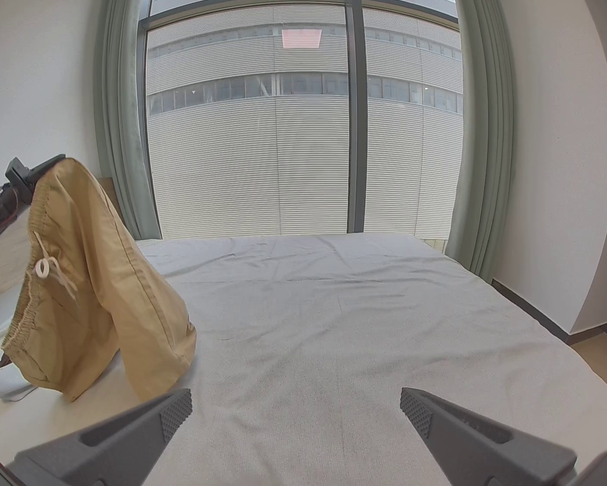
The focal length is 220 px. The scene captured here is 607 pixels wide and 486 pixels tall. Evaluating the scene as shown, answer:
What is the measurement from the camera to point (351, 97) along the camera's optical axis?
1313mm

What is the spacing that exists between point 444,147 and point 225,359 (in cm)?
167.4

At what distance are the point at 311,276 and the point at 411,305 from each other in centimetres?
35.0

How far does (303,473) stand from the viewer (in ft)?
0.65

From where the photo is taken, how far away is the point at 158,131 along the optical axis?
134.2cm

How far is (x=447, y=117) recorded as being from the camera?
1.28 m

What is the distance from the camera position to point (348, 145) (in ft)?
4.74

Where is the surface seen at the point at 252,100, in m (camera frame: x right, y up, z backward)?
(-0.318, 0.927, -1.343)

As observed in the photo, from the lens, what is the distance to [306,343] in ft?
1.49

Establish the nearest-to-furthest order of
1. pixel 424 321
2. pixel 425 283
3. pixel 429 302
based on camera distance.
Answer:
pixel 424 321, pixel 429 302, pixel 425 283

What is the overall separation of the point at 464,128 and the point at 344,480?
5.861 ft

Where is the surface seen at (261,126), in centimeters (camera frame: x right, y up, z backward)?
(-26.1, 76.0, -139.1)

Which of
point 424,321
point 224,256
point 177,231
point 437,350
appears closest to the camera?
point 437,350

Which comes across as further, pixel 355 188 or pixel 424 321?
pixel 355 188

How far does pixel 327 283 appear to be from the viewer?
2.424 ft

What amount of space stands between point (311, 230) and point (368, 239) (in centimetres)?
44.1

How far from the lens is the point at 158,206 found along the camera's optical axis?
146.2cm

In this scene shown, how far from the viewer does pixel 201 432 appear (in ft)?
0.82

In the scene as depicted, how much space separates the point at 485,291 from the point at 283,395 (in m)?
0.78

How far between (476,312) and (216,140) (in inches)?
64.03

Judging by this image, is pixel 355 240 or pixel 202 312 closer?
pixel 202 312

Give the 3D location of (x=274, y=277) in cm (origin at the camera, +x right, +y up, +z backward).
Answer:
(-10.2, -12.0, -79.4)

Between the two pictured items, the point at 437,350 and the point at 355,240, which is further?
the point at 355,240
